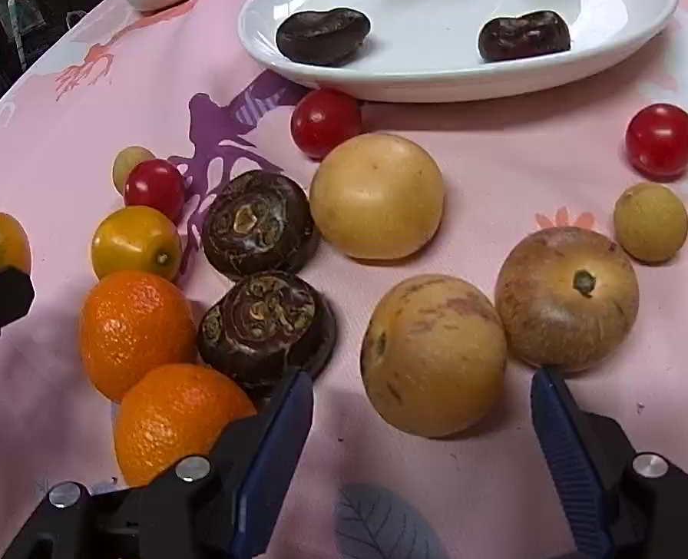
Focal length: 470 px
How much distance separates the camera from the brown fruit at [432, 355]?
Around 104 millimeters.
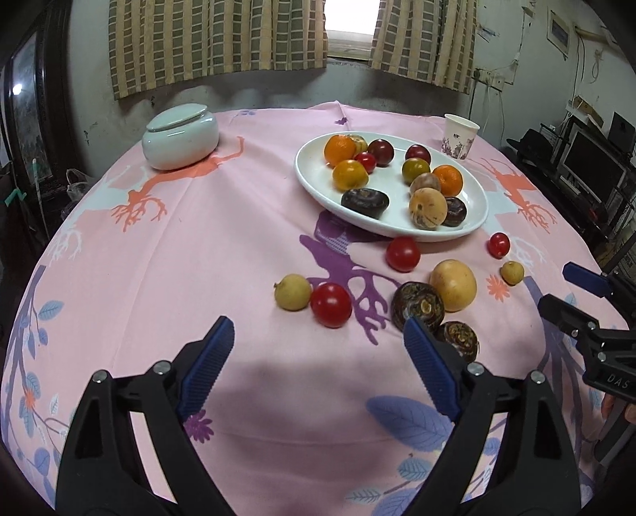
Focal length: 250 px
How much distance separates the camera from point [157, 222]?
Around 236 millimeters.
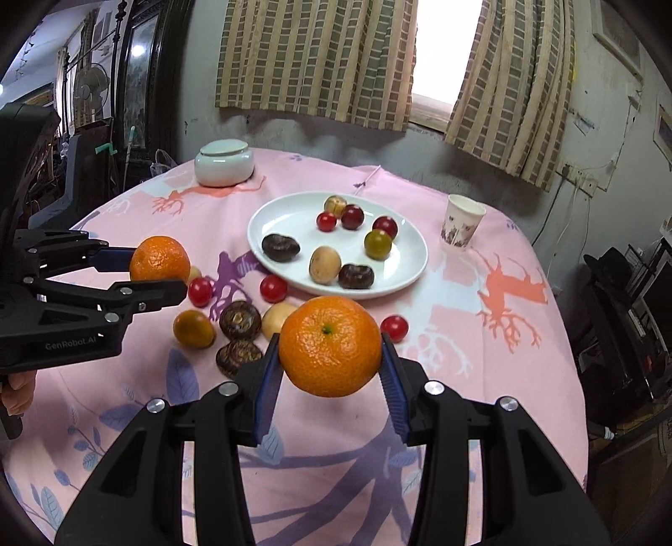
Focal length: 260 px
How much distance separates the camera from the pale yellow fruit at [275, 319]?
Around 236 millimeters.
